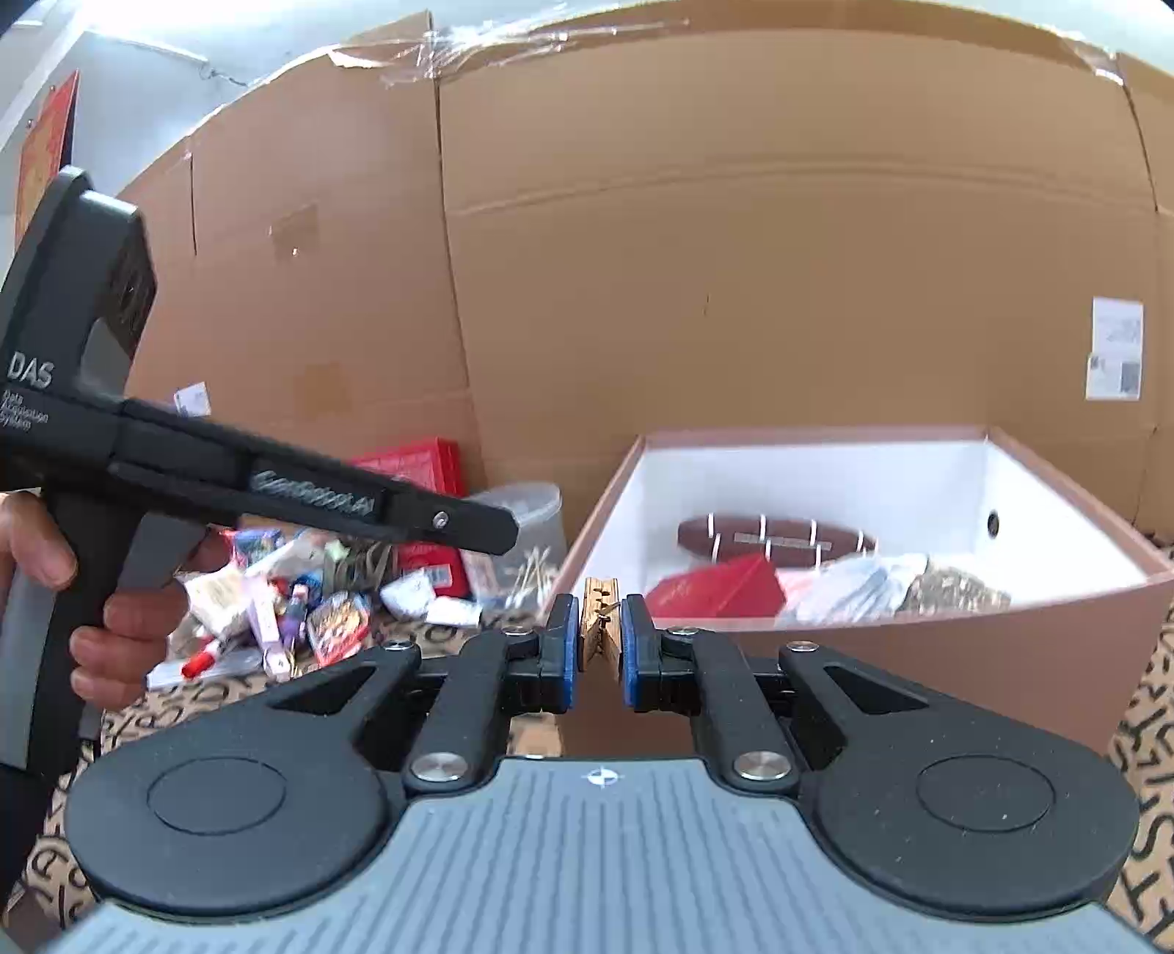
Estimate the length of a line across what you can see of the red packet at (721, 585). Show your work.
True size ≈ 7.3 cm
Endpoints: (653, 588), (780, 584)
Size in pixels = √((780 − 653)² + (588 − 584)²) = 127 px
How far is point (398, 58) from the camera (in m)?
0.378
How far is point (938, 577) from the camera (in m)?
0.295
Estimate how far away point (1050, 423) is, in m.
0.360
